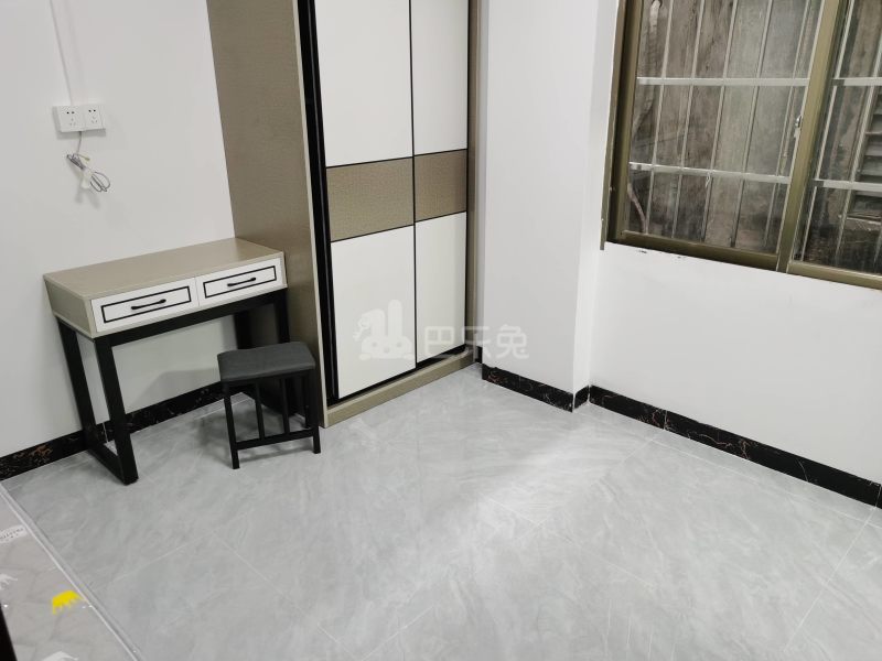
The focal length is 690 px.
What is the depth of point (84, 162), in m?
2.557
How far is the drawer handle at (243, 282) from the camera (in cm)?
276.8
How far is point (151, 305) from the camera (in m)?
2.506
